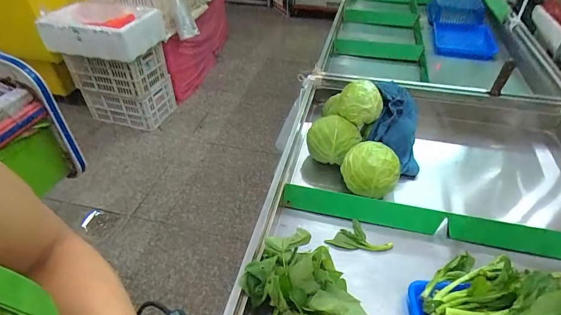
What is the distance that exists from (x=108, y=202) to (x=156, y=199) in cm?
22.0

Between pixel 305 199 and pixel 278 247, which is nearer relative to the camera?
pixel 278 247

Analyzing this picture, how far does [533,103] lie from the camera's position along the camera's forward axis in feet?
3.19

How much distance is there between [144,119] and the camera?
6.666ft

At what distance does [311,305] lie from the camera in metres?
0.53

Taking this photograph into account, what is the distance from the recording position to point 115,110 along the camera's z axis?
2.03 metres

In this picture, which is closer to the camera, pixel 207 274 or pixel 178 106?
pixel 207 274

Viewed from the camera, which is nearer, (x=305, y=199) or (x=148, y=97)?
(x=305, y=199)

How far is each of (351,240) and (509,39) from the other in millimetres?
1256

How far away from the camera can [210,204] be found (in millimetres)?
1688

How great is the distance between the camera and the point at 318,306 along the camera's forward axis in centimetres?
51.8

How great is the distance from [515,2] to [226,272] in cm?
166.9

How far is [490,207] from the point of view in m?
1.18

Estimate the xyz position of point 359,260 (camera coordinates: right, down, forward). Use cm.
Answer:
(16.8, 22.1, 72.2)

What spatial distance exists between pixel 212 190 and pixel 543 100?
1405 mm

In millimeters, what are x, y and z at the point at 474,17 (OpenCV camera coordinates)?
(836, -605, 1451)

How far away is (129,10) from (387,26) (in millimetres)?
1302

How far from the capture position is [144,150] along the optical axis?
2.00 m

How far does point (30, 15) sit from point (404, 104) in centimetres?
188.8

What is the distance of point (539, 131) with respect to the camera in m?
0.97

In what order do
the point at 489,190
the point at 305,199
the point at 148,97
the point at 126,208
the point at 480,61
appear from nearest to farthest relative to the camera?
the point at 305,199
the point at 489,190
the point at 480,61
the point at 126,208
the point at 148,97

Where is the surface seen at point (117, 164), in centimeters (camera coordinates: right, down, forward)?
(-88.8, 3.8, 183.1)

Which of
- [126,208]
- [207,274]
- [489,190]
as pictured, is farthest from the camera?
[126,208]
